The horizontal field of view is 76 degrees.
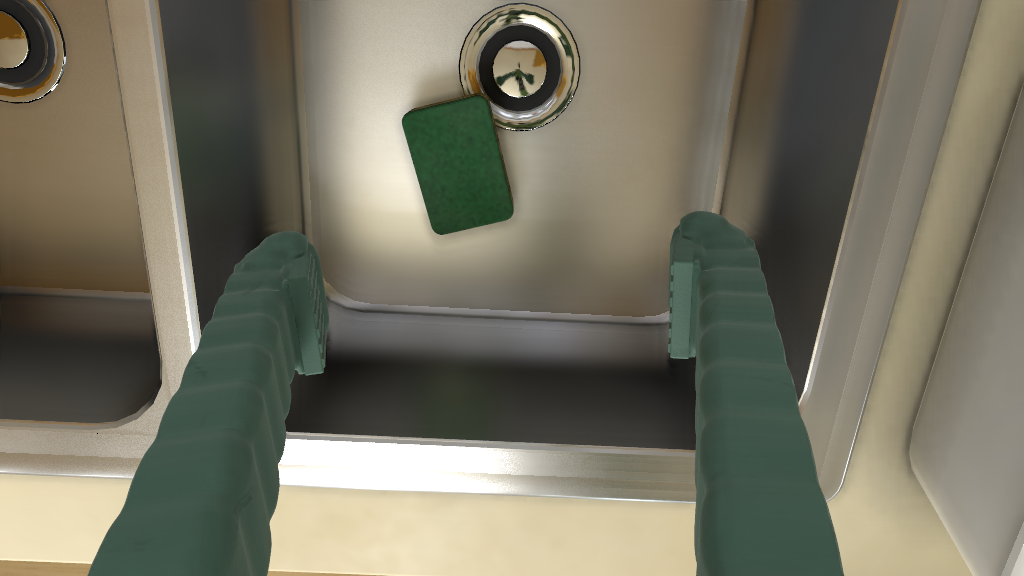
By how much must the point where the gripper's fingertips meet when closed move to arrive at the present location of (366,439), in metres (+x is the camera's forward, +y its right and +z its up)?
(0.171, -0.085, -0.098)

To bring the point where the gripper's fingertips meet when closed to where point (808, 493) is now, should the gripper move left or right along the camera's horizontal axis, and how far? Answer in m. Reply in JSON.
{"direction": "right", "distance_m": 0.049}

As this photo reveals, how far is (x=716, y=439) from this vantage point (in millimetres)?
110

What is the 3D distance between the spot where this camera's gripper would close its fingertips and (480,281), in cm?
31.7

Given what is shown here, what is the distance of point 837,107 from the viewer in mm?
367

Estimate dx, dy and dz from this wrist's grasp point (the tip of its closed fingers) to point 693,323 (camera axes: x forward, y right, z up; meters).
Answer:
(-0.038, 0.060, -0.015)

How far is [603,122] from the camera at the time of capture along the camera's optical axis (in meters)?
0.50

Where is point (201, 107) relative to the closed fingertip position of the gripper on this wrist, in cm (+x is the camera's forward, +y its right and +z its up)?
(12.9, -16.8, 9.7)

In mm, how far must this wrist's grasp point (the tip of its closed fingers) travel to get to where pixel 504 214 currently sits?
268

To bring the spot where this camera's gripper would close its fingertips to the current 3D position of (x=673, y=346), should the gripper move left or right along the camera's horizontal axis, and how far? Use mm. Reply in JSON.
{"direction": "right", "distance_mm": 56}

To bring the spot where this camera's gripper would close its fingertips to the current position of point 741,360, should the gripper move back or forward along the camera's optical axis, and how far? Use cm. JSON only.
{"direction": "back", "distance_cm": 9.7}

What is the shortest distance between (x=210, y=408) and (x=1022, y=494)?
34.8 centimetres

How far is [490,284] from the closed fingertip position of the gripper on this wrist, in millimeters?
317

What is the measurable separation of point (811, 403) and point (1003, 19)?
0.22 m

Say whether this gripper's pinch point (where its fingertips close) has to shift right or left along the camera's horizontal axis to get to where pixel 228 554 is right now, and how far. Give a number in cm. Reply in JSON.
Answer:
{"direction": "left", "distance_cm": 3.6}

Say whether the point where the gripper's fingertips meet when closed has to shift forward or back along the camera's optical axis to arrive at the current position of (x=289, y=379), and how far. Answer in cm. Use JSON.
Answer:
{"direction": "back", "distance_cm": 4.7}

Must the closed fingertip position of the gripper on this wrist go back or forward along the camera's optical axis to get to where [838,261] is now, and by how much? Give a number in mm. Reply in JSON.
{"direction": "forward", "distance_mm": 131}

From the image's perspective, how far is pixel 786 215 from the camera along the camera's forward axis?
42.1 centimetres

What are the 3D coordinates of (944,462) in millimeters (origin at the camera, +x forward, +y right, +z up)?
(362, 241, -97)

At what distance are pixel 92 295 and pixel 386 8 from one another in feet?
1.14
